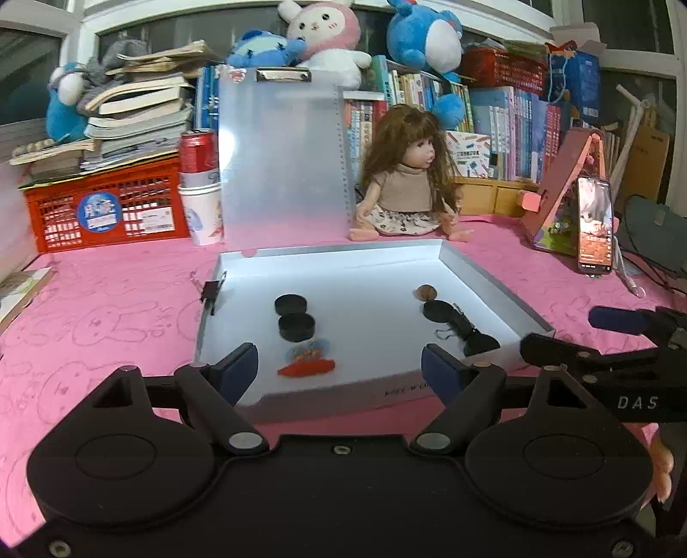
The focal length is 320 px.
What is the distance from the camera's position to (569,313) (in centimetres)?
33.4

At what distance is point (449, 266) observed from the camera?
0.42 meters

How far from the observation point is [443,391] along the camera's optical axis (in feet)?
0.37

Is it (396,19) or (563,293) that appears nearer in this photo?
(563,293)

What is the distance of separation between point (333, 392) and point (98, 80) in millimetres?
698

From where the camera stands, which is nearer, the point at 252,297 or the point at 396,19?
the point at 252,297

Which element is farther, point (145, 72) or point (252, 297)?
point (145, 72)

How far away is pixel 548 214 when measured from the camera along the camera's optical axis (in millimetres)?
485

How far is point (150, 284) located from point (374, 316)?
0.29 meters

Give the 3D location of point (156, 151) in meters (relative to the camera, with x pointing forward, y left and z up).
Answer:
(0.434, 0.302, 0.194)

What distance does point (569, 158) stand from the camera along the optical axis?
0.46 metres

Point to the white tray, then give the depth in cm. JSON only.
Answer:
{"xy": [480, 275], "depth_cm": 35.7}

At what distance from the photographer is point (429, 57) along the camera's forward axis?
554 mm

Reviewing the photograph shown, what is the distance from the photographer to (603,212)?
41.6cm

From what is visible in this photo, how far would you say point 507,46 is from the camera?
0.51 meters

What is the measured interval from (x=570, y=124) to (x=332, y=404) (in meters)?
0.89

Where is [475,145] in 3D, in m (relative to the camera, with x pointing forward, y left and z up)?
(0.610, -0.287, 0.269)

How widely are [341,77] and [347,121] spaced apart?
0.09 metres
